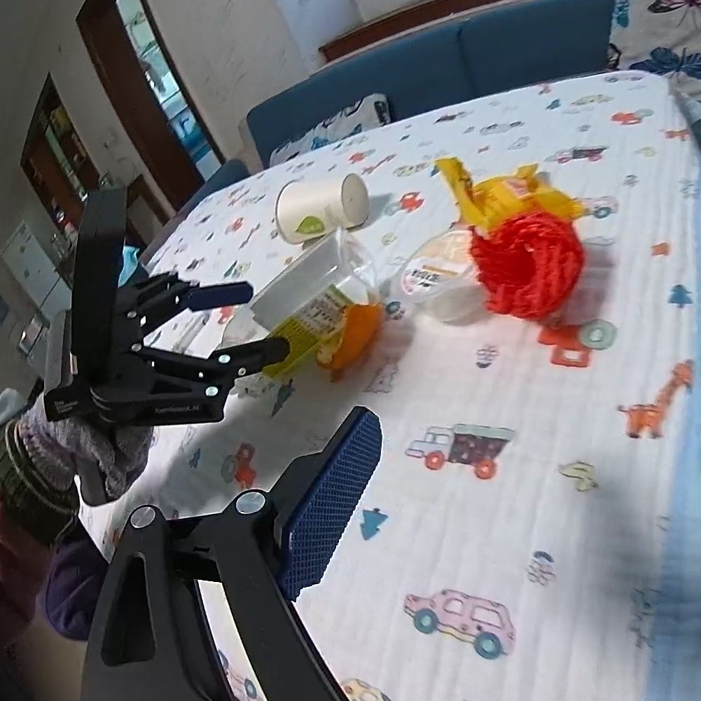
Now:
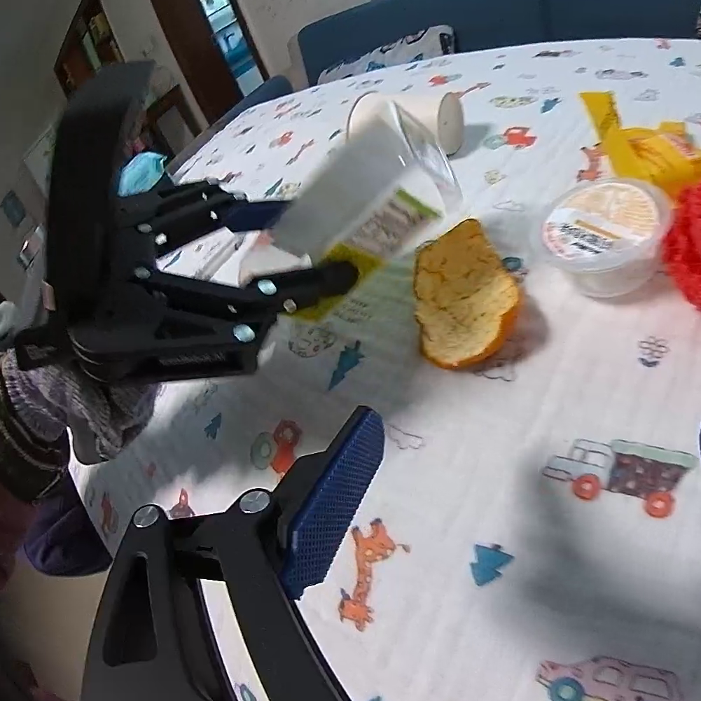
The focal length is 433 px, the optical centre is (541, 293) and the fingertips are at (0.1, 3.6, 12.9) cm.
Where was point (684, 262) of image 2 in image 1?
[494, 283]
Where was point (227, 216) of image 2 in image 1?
[187, 300]
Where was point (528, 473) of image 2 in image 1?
[396, 455]
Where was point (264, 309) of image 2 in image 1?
[224, 374]
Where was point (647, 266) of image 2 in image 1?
[474, 291]
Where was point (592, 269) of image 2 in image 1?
[429, 300]
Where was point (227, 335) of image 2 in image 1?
[200, 392]
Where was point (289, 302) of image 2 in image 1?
[242, 369]
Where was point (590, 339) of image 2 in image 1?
[443, 353]
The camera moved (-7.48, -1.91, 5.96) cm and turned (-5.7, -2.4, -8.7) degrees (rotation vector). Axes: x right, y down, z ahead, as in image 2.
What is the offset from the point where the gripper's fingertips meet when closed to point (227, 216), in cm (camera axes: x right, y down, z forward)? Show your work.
Match in image 1: (187, 300)
Lens distortion: too large to triangulate
Estimated depth ≈ 18.3 cm
Right of the camera ≈ -16.7 cm
Down from the camera ≈ -4.1 cm
From the fingertips = (right, down, depth) − fingertips = (-16.7, -4.1, 18.3) − (0.1, 3.6, 12.9) = (-16.8, -7.7, 5.4) cm
Would closing now pinch that exact spot? no
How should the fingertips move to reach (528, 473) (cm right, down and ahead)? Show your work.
Match in image 1: (396, 455)
Lens distortion: too large to triangulate
Estimated depth ≈ 16.5 cm
Right of the camera ≈ -0.5 cm
Down from the camera ≈ 7.3 cm
From the fingertips = (right, down, depth) − fingertips = (-0.5, 7.3, 16.5) − (0.1, 3.6, 12.9) = (-0.6, 3.7, 3.6) cm
Would closing now pinch that exact spot? no
